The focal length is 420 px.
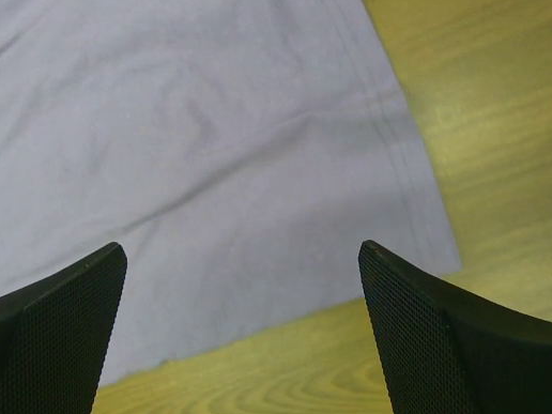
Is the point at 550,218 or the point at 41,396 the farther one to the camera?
the point at 550,218

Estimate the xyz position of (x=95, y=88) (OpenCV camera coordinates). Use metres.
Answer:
(-0.126, -0.083, 0.285)

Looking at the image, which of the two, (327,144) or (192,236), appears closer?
(327,144)

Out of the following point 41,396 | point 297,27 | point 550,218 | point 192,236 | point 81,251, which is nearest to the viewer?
point 41,396

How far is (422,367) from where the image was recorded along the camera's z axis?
9.7 cm

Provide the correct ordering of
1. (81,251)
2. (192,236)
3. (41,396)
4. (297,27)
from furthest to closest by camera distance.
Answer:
(81,251), (192,236), (297,27), (41,396)

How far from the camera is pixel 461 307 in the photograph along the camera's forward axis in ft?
0.292

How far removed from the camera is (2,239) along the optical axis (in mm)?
313

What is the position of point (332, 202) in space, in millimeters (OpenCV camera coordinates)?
(33, -3, 250)

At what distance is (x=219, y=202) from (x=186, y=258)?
4.4 centimetres

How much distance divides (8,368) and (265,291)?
0.191 metres

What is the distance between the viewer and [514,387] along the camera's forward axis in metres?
0.063

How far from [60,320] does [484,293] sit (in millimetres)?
213

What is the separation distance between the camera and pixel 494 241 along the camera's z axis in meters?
0.230

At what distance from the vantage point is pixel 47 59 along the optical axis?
294 millimetres

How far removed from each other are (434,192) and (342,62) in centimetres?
9.0

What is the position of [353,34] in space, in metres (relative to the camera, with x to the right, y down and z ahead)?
(0.045, -0.099, 0.241)

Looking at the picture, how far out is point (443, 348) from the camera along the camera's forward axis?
8.6cm

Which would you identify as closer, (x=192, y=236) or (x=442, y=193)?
(x=442, y=193)

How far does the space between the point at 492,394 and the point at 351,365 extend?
195 millimetres

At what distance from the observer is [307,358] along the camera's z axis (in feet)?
0.850

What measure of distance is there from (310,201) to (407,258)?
0.208 feet

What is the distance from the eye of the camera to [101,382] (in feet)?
0.975
